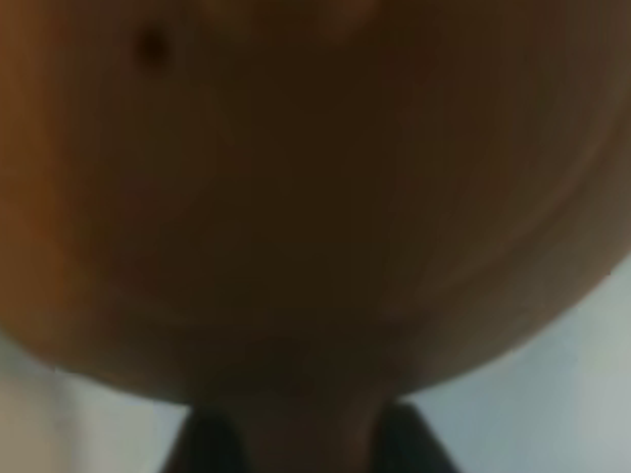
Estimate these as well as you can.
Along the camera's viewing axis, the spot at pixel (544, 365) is 10.5in out.
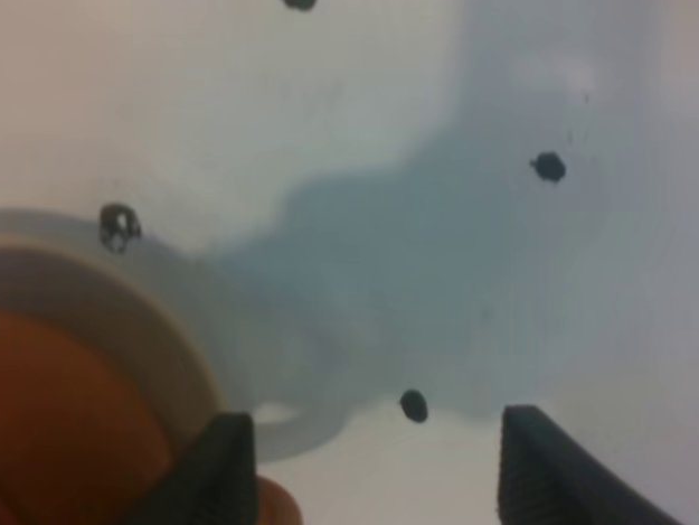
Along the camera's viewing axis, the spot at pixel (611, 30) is 6.9in out.
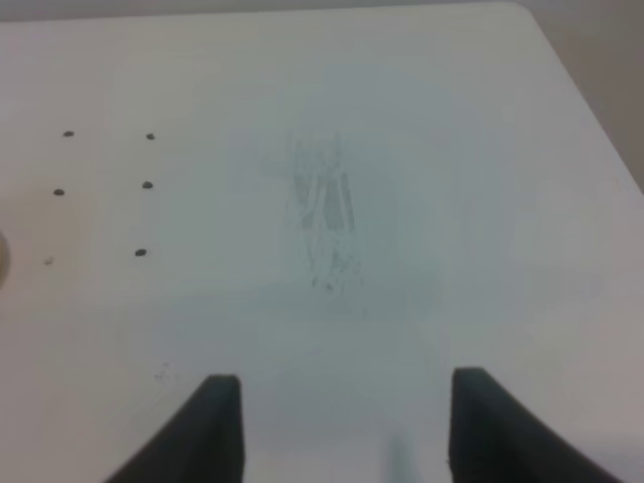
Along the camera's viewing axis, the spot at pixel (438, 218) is 18.7in out.
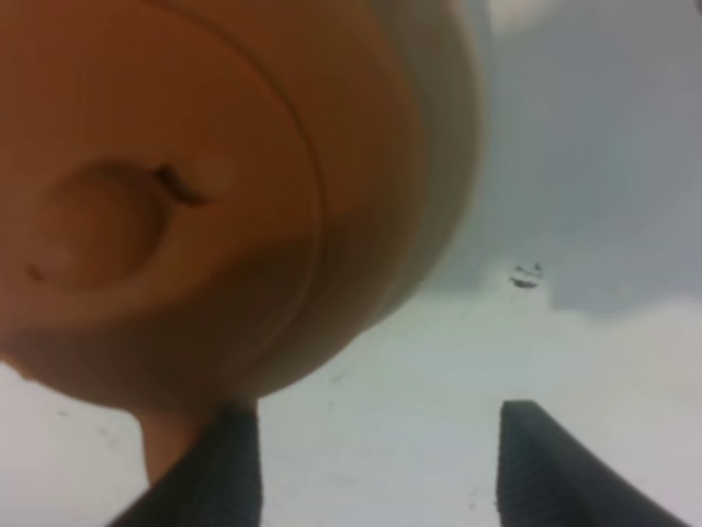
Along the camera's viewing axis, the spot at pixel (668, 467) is 7.0in out.
